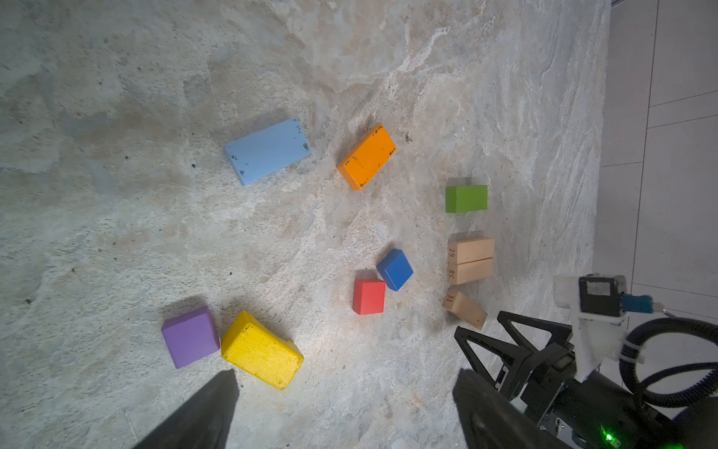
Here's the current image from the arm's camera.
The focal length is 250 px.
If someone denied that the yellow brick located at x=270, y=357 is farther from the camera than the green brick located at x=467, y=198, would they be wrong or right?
right
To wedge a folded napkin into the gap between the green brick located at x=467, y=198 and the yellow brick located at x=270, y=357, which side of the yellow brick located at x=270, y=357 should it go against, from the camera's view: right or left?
right
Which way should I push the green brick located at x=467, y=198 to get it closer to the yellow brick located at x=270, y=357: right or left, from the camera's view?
left
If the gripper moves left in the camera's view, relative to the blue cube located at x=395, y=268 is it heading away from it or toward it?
away from it
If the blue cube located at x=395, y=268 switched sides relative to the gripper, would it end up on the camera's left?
yes
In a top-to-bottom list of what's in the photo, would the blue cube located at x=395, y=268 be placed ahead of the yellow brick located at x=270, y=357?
yes
